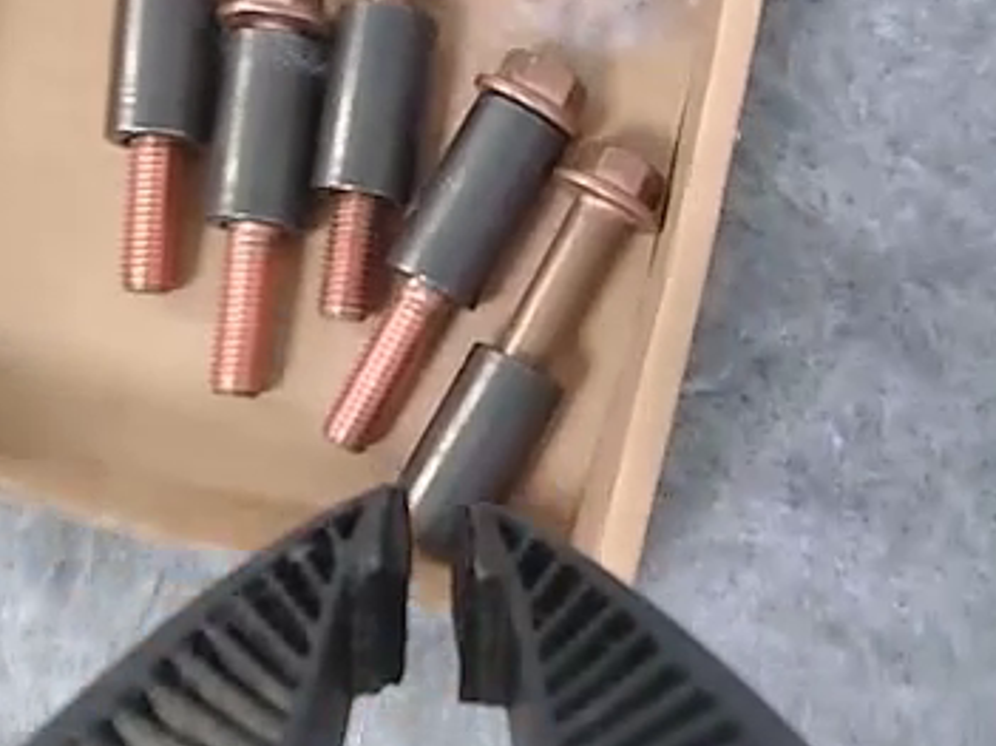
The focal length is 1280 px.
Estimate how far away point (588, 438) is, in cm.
22.3
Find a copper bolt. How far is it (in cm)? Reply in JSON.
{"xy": [412, 321], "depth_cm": 22.3}
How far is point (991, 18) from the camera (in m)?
0.231
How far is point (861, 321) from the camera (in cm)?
22.2
